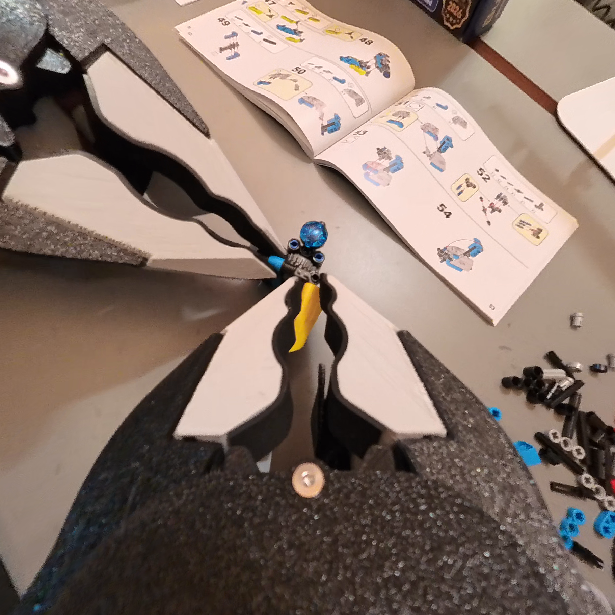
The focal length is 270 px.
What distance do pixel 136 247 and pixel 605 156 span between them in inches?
14.81

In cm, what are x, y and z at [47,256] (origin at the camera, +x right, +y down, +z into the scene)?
(-16.7, -3.3, 17.8)

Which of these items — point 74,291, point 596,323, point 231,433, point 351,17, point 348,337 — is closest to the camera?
point 231,433

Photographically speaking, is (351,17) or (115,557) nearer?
(115,557)

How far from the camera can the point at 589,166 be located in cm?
24.0

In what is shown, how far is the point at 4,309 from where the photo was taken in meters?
0.166

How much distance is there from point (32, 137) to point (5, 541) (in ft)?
0.605

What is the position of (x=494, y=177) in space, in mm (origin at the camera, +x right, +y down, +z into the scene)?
(155, -108, 222)

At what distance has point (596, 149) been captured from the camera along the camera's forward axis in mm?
242

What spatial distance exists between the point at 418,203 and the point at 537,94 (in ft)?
0.652

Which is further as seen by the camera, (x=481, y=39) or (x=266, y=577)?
(x=481, y=39)

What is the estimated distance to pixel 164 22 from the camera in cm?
25.0

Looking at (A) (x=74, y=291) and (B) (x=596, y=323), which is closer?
(A) (x=74, y=291)

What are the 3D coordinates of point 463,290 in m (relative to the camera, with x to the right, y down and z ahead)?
(0.111, -0.012, 0.192)

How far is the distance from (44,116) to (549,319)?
295mm

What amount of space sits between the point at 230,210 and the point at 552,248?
0.800 feet

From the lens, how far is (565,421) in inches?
6.76

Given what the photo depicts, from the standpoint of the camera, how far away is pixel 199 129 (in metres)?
0.117

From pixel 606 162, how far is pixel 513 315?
186 millimetres

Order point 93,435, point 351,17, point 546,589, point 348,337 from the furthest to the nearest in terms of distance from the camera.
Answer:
point 351,17
point 93,435
point 348,337
point 546,589

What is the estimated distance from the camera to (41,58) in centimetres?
8.7

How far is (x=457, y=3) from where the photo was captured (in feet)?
0.848

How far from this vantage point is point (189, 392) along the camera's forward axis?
0.242 feet
